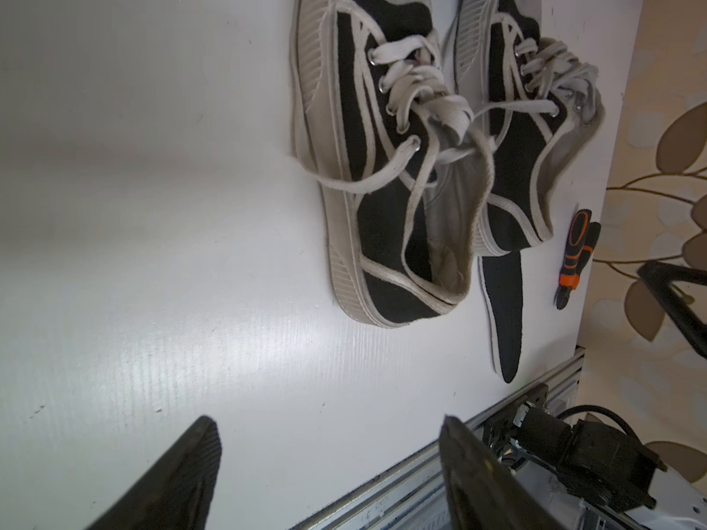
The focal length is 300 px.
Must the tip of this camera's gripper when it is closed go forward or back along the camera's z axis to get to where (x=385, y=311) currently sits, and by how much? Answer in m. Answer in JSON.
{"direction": "forward", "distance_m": 0.107}

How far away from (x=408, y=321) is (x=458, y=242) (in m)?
0.064

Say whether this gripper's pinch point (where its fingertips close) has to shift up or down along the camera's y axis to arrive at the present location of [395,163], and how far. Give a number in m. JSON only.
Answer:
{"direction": "up", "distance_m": 0.102}

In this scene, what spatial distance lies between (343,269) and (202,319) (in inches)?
3.83

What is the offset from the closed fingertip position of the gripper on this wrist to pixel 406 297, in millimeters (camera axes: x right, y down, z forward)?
(41, -31, 97)

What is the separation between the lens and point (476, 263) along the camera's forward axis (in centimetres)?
35.9

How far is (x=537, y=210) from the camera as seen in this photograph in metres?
0.252

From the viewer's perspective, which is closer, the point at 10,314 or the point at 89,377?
the point at 10,314

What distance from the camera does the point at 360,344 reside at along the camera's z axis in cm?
26.4

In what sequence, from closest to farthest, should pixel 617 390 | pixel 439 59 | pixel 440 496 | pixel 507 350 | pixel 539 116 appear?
pixel 439 59
pixel 539 116
pixel 440 496
pixel 507 350
pixel 617 390

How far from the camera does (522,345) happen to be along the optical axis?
0.477 m

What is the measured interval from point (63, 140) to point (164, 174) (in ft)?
0.136

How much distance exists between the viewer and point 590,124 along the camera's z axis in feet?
0.900

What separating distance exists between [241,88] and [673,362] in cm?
83.1

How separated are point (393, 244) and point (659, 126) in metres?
0.714

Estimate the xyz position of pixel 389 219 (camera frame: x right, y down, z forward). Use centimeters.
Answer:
(2.1, -2.6, 17.9)

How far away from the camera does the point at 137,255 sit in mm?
149

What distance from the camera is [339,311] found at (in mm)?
242

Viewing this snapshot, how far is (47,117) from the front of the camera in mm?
120

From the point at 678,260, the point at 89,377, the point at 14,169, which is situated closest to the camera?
the point at 14,169

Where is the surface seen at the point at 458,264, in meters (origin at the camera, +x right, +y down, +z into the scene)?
(0.072, 0.000, 0.214)

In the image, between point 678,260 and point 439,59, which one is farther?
point 678,260

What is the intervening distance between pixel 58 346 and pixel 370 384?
0.746 ft

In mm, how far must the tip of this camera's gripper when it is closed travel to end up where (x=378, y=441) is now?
241

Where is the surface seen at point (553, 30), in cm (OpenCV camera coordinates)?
(23.9, -26.6, 37.8)

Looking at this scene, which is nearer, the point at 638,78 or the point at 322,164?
the point at 322,164

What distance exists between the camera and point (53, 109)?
12.1 centimetres
